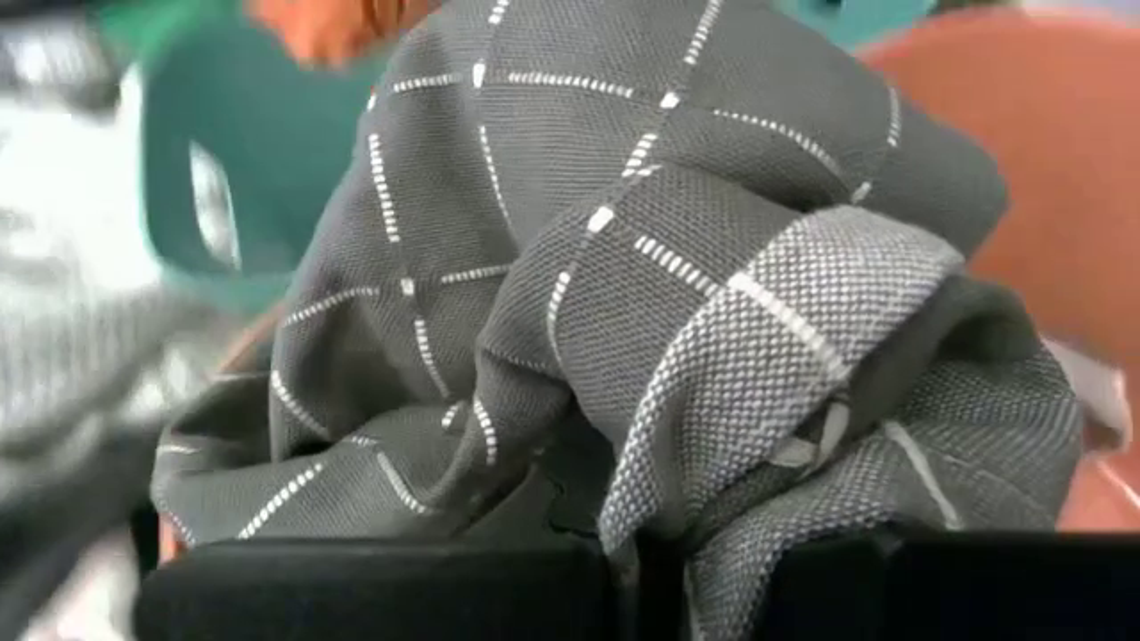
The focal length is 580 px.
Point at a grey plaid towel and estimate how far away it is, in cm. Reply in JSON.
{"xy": [654, 223], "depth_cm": 6.7}
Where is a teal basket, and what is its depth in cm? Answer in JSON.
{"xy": [262, 113], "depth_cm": 27.8}
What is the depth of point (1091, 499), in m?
0.195
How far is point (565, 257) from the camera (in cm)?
6.9
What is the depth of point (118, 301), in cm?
23.3
